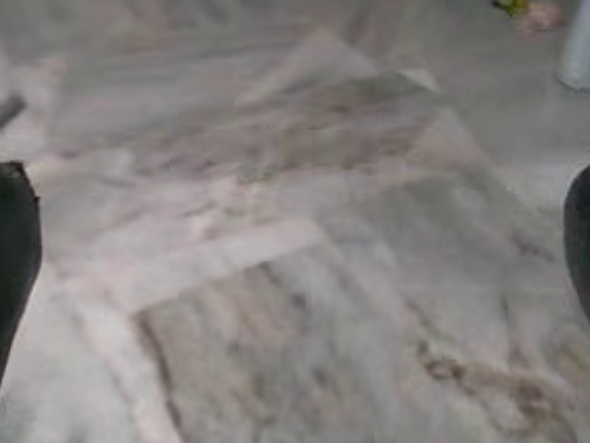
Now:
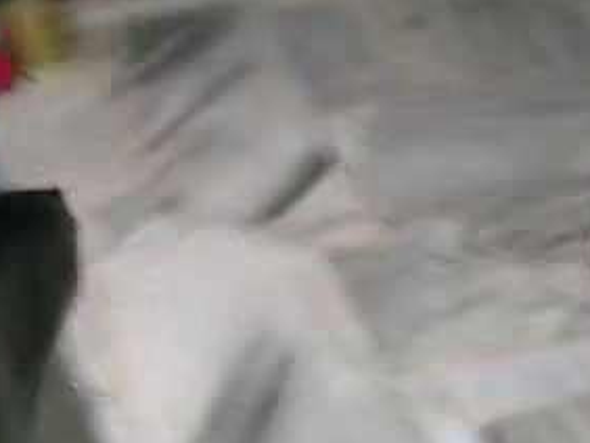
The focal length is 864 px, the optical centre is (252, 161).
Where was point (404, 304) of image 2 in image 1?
[76, 222]
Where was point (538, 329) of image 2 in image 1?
[189, 231]
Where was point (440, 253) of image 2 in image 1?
[112, 178]
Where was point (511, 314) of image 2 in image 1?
[168, 222]
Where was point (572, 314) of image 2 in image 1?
[219, 217]
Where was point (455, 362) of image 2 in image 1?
[115, 264]
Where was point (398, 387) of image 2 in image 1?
[63, 289]
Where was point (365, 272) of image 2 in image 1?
[43, 199]
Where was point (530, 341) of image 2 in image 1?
[181, 242]
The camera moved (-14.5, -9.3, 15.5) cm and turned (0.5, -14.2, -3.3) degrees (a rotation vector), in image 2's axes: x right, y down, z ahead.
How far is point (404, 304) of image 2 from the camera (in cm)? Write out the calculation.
Match in image 1: (76, 222)
Lens distortion: small
Without the rotation = (76, 222) rotated by (-0.5, 14.2, 3.3) degrees = (289, 224)
Shift in x = 289 - 404 = -115 px
Pixels from centre = 289 - 252 = 37 px
Depth = (focal length * move right - pixels from centre * move ahead) / shift = (864 * (-14.5) - 37 * 15.5) / (-115) = (-12528 - 573.5) / (-115) = -13101.5 / (-115) = 113.9 cm
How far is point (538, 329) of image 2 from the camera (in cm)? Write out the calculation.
Match in image 1: (189, 231)
Lens distortion: small
Without the rotation = (189, 231) rotated by (-0.5, 14.2, 3.3) degrees = (400, 242)
Shift in x = 400 - 538 = -138 px
Pixels from centre = 400 - 252 = 148 px
Depth = (focal length * move right - pixels from centre * move ahead) / shift = (864 * (-14.5) - 148 * 15.5) / (-138) = (-12528 - 2294) / (-138) = -14822 / (-138) = 107.4 cm
